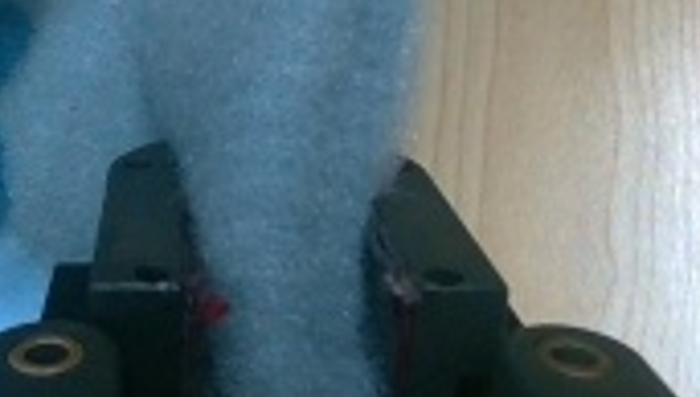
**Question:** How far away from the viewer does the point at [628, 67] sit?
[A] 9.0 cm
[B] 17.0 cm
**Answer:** B

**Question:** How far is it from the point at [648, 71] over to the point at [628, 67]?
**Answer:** 0.3 cm.

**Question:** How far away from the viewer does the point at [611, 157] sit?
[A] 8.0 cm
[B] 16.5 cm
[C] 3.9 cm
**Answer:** B

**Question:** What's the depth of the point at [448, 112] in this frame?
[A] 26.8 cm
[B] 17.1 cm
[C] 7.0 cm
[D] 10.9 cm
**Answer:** B

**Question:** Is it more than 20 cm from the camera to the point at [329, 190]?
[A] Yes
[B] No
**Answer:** B

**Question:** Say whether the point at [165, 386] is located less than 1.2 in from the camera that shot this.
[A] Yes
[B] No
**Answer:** B

